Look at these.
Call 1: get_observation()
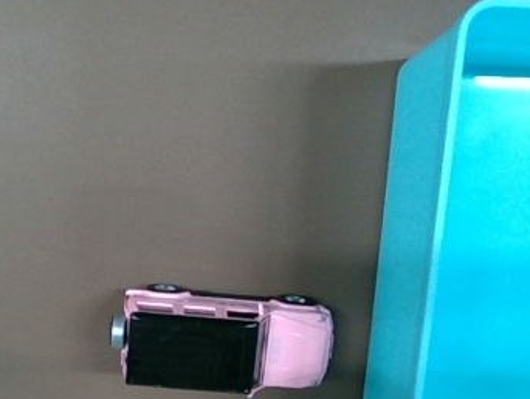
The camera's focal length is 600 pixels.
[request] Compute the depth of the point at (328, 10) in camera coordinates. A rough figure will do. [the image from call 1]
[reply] 362 mm
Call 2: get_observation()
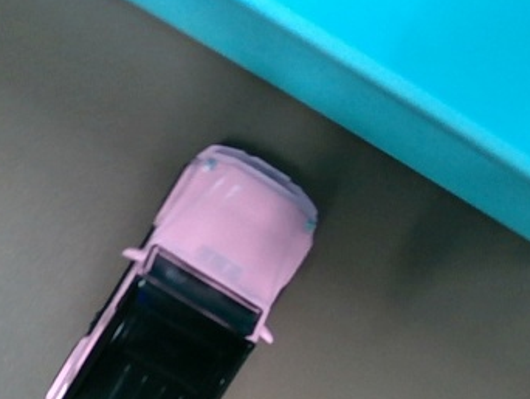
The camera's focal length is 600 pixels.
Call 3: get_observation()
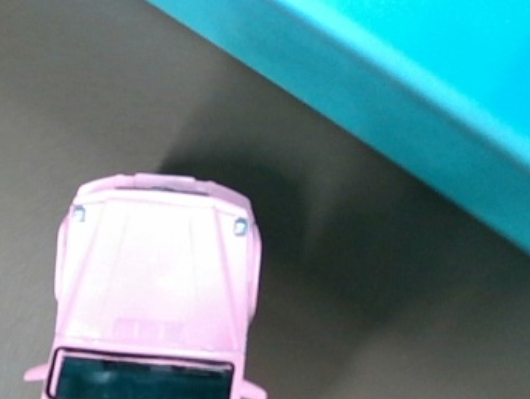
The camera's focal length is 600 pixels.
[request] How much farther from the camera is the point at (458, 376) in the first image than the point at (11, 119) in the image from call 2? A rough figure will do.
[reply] 176 mm
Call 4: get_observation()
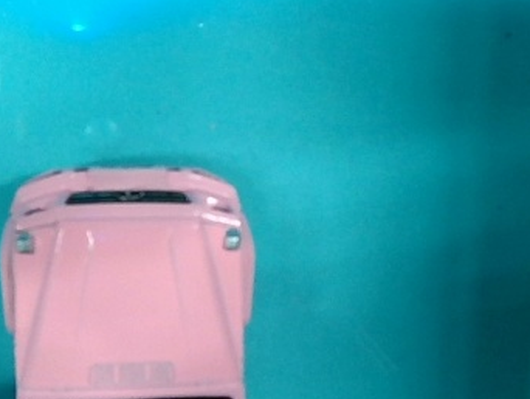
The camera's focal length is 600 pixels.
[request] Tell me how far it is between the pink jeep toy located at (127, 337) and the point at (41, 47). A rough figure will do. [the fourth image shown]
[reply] 63 mm
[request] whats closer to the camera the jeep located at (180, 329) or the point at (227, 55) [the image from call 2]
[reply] The jeep located at (180, 329)
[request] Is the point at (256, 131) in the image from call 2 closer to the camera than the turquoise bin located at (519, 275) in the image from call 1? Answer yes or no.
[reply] Yes
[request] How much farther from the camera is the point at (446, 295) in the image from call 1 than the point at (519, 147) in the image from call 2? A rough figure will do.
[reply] 143 mm
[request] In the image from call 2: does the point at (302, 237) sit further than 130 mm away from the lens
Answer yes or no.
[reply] Yes
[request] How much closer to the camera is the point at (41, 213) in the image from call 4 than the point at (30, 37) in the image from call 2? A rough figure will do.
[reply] 101 mm
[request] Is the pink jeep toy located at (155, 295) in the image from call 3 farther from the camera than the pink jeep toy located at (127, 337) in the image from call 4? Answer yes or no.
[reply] Yes
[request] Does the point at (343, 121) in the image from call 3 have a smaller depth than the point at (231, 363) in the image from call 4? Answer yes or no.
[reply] No
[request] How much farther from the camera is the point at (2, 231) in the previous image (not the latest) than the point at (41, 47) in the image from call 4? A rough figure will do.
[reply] 72 mm
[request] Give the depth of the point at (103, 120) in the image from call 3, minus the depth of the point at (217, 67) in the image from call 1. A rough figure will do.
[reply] -157 mm
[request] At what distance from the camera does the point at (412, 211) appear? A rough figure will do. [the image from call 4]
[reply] 157 mm
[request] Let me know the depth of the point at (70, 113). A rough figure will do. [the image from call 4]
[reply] 129 mm
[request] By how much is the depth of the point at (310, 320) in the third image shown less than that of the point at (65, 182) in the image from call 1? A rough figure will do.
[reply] 143 mm
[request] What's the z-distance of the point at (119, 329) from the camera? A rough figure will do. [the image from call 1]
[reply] 332 mm
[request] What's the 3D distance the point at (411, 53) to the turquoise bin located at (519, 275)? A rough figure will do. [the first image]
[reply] 151 mm
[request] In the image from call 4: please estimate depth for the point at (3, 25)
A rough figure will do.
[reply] 121 mm
